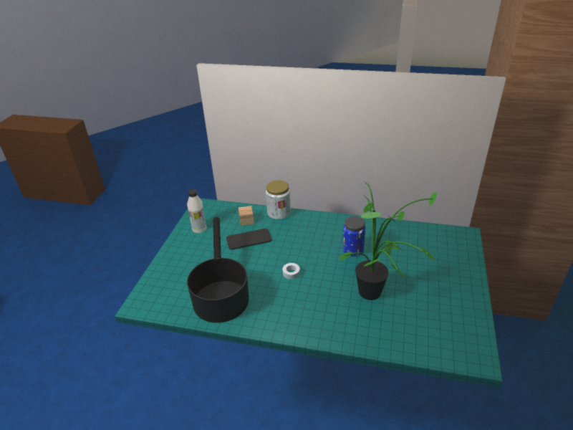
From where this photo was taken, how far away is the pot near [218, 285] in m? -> Approximately 1.44 meters.
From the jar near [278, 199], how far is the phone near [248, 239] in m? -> ~0.17 meters
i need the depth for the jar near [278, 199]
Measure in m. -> Approximately 1.64 meters.
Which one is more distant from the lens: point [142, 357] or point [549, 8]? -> Point [142, 357], it's more distant.
